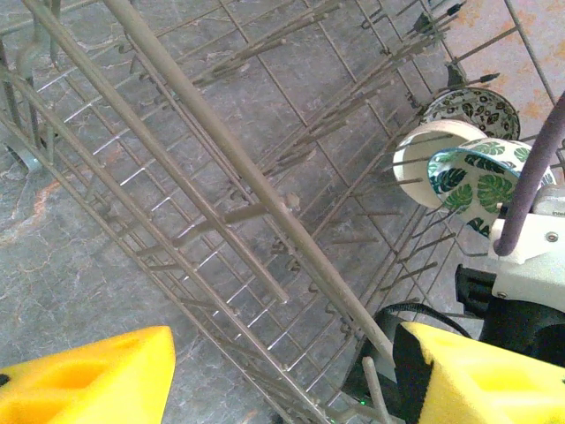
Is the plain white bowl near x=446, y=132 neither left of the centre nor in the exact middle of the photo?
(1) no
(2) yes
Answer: 2
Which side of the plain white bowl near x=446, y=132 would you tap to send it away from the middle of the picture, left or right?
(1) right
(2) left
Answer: 2
